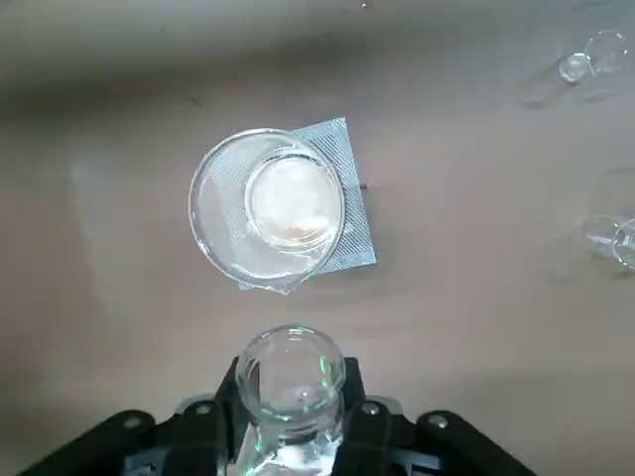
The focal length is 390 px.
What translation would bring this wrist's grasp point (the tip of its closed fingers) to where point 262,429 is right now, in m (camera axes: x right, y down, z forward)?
(-0.009, 0.006, -0.035)

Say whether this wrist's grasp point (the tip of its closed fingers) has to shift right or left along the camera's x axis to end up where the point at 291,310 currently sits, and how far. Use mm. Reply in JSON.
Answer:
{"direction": "left", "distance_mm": 27}

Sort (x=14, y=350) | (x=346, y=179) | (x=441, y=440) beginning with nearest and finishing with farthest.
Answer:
(x=441, y=440)
(x=346, y=179)
(x=14, y=350)

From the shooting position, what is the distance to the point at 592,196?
440 mm

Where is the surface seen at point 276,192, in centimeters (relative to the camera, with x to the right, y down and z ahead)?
(-3.7, -4.0, 33.1)

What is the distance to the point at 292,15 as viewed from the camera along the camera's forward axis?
0.431 metres

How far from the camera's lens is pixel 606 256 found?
17.70 inches

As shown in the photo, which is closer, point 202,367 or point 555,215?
point 555,215

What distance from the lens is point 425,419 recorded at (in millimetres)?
102

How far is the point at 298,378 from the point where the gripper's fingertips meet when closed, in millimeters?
31

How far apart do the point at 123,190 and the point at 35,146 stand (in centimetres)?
12.4

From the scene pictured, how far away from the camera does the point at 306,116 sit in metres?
0.448

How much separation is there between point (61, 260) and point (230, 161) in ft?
1.071

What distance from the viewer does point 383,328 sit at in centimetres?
48.4

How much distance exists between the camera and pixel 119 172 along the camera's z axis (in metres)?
0.476

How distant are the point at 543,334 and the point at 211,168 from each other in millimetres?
447

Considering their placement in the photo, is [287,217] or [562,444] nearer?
[287,217]

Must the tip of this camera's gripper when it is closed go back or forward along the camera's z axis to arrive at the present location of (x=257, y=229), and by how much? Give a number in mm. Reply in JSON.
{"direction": "forward", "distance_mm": 183}

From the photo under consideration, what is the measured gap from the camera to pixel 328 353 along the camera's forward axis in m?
0.133

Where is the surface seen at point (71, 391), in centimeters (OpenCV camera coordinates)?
(-34.4, 21.2, 53.1)

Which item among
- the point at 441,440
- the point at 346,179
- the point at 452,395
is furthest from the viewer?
the point at 452,395

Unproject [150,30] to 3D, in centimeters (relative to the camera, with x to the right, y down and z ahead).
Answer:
(-19.7, -24.5, 44.5)

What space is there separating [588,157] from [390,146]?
22.5 centimetres

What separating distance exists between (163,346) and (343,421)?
460 mm

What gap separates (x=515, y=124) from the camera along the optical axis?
434 mm

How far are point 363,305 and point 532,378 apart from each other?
0.232 metres

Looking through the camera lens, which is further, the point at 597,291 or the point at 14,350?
the point at 14,350
